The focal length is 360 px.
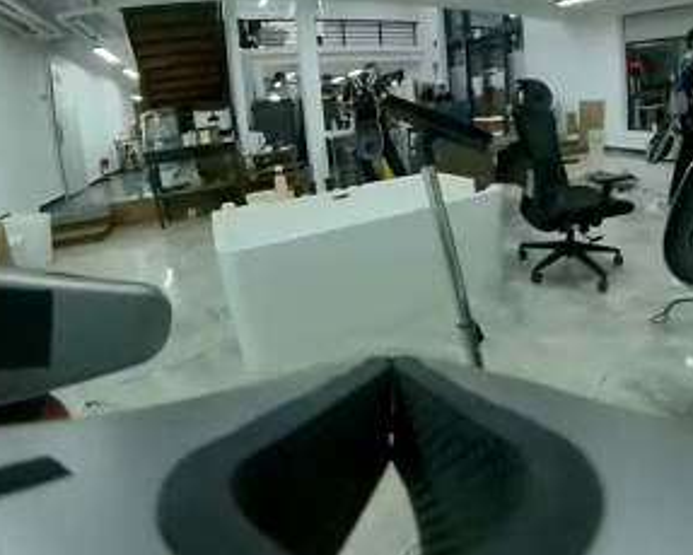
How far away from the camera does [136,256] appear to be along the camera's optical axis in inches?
121.24

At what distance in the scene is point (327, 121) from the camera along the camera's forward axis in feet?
15.149

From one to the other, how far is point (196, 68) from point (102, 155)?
2.132 m

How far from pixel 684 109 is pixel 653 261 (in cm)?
139.9

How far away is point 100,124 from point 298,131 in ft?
10.655

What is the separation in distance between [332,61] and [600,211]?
14.458 feet

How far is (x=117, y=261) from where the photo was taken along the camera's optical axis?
3.012 metres

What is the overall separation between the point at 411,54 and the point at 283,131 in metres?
2.254

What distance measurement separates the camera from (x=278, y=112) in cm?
445.5

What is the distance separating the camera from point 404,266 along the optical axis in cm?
167.9

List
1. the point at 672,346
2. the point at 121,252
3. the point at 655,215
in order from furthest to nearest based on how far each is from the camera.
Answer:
the point at 121,252 → the point at 655,215 → the point at 672,346

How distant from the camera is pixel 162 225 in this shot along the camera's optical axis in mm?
3855

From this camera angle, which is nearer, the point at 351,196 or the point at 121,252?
the point at 351,196

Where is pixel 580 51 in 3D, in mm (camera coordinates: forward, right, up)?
(3751, 3258, 2995)

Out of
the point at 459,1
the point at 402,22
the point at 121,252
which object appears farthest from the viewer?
the point at 402,22

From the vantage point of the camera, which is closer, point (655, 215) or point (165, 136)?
point (655, 215)

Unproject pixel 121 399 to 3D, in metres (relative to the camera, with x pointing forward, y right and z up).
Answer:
(1.491, -0.942, -0.549)

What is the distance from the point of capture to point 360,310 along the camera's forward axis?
5.467 ft

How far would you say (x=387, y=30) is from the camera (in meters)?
4.459

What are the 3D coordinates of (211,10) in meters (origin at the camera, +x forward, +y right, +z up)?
(4.034, -2.001, 3.499)

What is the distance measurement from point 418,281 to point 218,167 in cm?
342.3

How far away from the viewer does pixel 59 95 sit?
4250 mm
